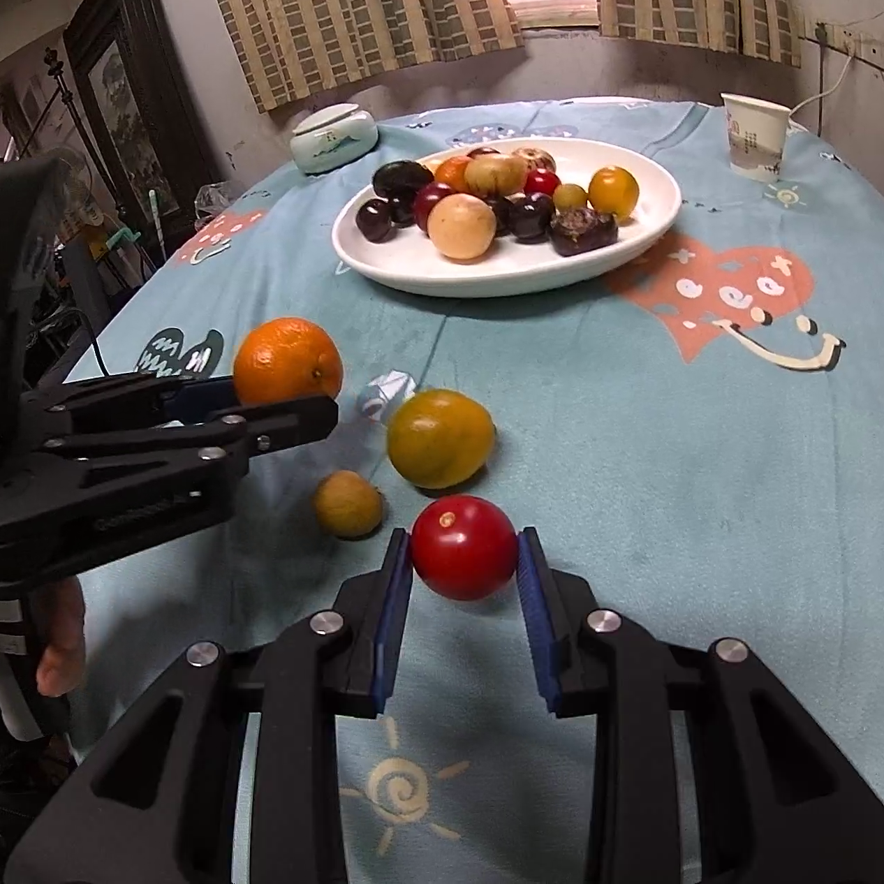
If you scatter-plot the objects' pixel coordinates on matplotlib's default y-up axes without inverting them, which of the yellow-green citrus fruit seen at (440, 436) or the paper cup is plotted higher?
A: the yellow-green citrus fruit
B: the paper cup
Answer: A
From the camera's perspective, is 'to the left of the paper cup' a wrong description of where the small tan round fruit seen at (348, 503) is?
A: no
B: yes
Answer: A
If the paper cup were pushed directly away from the centre of the photo, which way would it move in the image, right or left?
A: left
B: right
Answer: B
In image terms, which way, right or left, should the gripper shift to go from the pale lidded ceramic jar over to the red tomato seen at (465, 546)?
A: left
B: right
Answer: B
From the camera's view, which side of the red tomato seen at (465, 546) should you push, right or left, to slide it toward the pale lidded ceramic jar?
A: left
B: right
Answer: B
Which is safer from a crop that removes the top part of the photo, the yellow-green citrus fruit seen at (440, 436) or the paper cup?
A: the paper cup
B: the yellow-green citrus fruit
Answer: B
